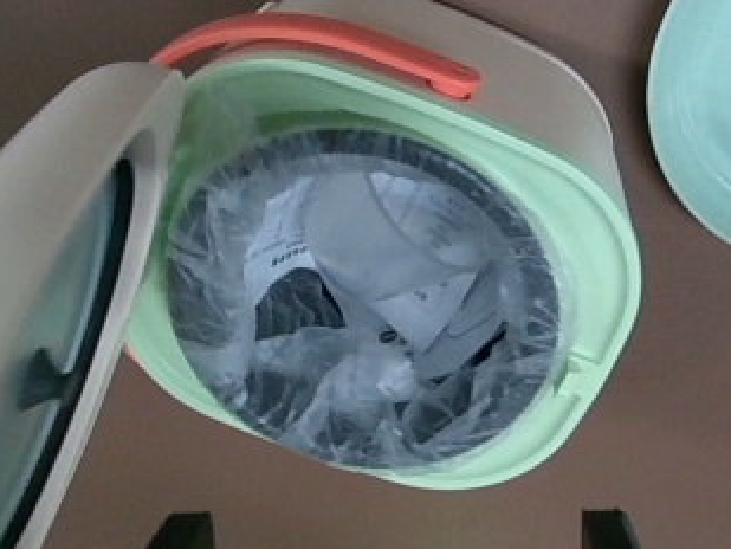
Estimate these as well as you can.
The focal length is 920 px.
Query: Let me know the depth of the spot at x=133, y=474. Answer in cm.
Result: 63.5
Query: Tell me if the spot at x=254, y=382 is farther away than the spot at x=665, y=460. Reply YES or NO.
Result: NO.
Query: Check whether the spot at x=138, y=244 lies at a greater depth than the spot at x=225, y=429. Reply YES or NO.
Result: NO.
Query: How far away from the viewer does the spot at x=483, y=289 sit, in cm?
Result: 33.4
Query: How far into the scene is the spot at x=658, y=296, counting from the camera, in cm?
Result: 49.6
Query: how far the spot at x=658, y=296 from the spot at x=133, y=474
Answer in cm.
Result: 36.5
